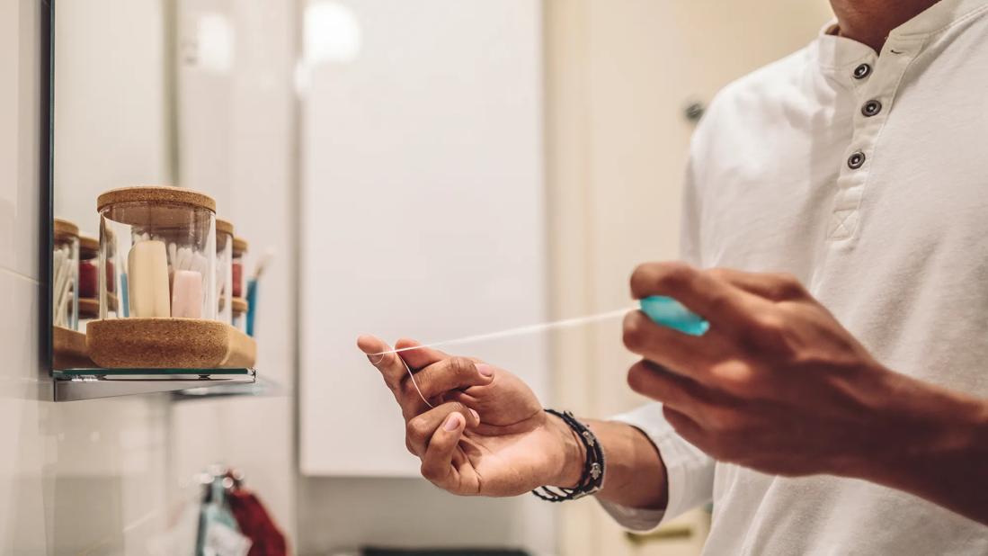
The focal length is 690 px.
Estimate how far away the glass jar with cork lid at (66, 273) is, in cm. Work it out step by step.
Endpoints: (66, 220), (64, 327)
True size ≈ 8.3 cm
Size in pixels = √((66 - 64)² + (327 - 220)²) = 107 px
Distance from the camera = focal length × true size / size in pixels = 690 × 8.3 / 107 = 53.5 cm
